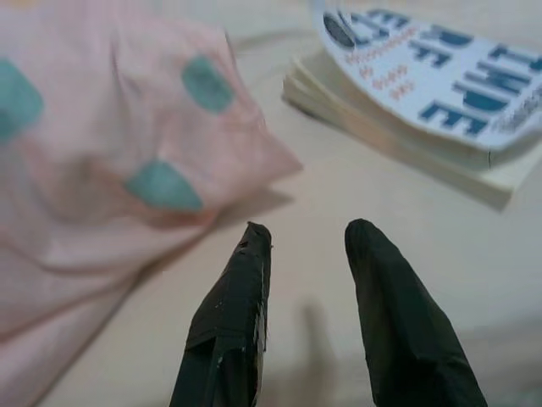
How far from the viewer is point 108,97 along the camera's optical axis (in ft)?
0.547

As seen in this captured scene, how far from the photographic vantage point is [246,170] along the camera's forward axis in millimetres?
207

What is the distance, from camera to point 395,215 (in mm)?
226

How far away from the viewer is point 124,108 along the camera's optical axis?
0.171 meters

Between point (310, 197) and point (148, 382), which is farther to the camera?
point (310, 197)

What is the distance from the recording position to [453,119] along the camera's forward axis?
0.225 m

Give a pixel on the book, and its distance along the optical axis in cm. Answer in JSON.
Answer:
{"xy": [440, 102], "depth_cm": 24.0}

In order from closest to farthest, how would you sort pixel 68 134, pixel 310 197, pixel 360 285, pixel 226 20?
pixel 360 285 → pixel 68 134 → pixel 310 197 → pixel 226 20

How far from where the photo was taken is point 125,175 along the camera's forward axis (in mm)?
180

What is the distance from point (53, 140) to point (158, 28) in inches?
3.24

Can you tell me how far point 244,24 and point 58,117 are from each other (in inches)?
12.04

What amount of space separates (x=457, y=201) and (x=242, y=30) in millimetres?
303

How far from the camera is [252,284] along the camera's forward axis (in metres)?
0.074

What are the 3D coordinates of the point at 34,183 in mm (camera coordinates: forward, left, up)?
(160, 113, 10)

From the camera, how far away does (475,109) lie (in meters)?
0.232

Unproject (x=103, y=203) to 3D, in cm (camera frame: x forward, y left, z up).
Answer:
(18.2, 9.1, 0.1)

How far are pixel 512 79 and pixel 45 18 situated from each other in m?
0.301
